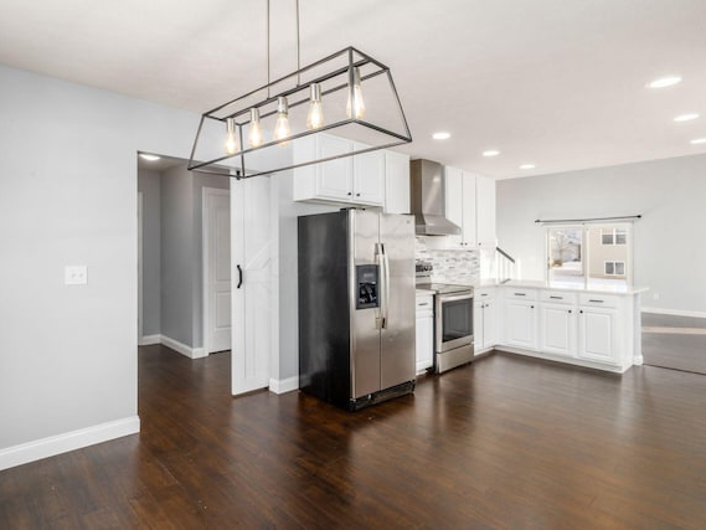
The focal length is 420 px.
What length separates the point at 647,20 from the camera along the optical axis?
2126 mm

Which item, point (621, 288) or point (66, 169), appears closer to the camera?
point (66, 169)

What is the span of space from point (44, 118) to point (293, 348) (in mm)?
2640

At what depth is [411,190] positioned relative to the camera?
4.98 m

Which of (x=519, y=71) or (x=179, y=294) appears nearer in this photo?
(x=519, y=71)

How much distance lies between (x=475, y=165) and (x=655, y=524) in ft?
14.2

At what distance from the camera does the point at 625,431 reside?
3.13 m

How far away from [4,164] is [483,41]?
9.54 feet

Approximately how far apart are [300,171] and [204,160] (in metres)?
0.87

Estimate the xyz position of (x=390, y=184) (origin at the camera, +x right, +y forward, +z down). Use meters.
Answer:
(0.40, 4.60, -0.87)

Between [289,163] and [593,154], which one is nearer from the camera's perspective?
[289,163]

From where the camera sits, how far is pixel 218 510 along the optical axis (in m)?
2.17

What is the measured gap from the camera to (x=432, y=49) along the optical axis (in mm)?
2385

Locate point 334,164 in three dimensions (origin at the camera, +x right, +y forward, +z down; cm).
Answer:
(-17, 394, -93)

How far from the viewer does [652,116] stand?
3683 millimetres

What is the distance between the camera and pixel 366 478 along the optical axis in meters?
2.48

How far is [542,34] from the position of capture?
2243mm

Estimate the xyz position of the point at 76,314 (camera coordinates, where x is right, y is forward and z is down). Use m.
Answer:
(-1.86, 2.82, 0.33)

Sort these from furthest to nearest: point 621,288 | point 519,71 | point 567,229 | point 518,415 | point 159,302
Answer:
point 567,229, point 159,302, point 621,288, point 518,415, point 519,71

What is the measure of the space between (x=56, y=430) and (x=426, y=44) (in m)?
3.30

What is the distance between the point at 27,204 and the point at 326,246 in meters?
2.14

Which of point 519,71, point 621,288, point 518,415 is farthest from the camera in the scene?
point 621,288

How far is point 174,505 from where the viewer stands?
86.8 inches
